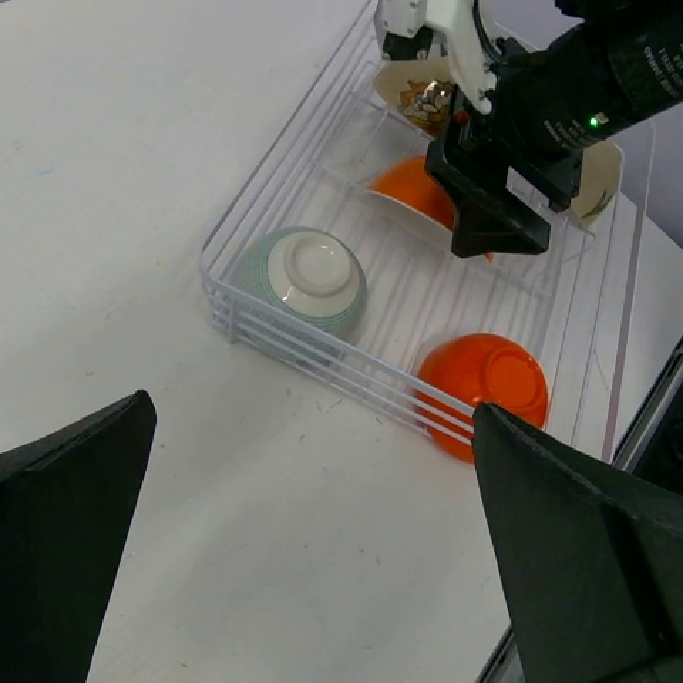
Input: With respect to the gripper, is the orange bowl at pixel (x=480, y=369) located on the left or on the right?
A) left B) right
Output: B)
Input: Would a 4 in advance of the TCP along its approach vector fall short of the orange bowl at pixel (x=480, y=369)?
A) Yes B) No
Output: A)
